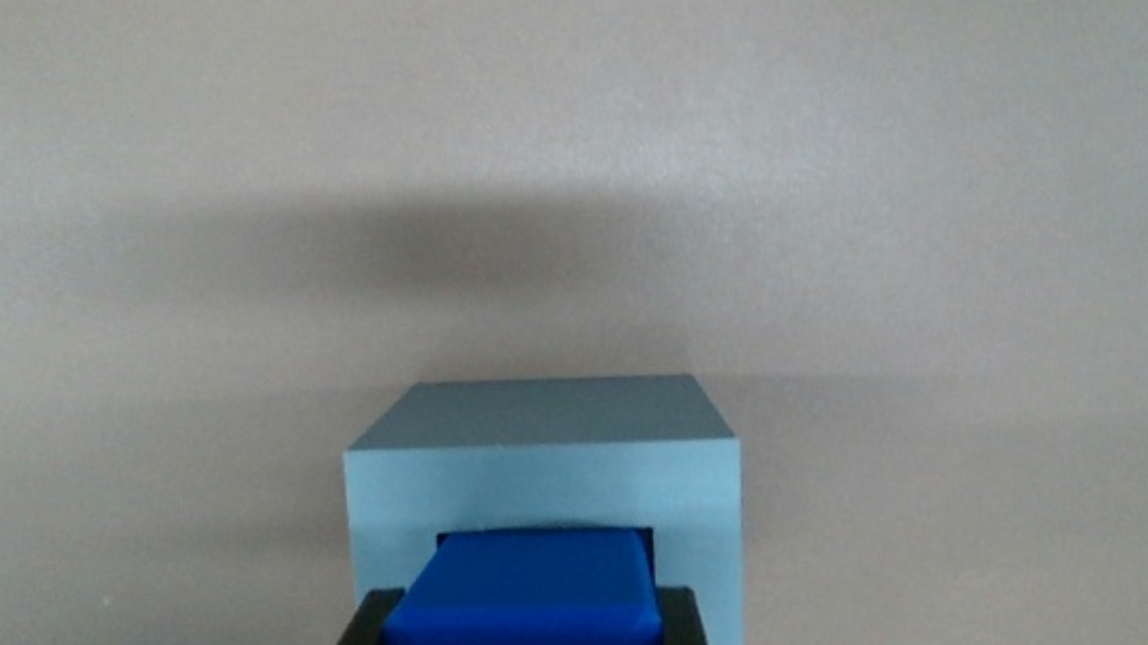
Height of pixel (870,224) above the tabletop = 0.000 m
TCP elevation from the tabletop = 0.113 m
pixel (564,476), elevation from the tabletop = 0.079 m
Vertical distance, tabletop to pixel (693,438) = 0.078 m
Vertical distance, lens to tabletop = 0.263 m
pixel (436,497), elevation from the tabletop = 0.078 m
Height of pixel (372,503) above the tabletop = 0.078 m
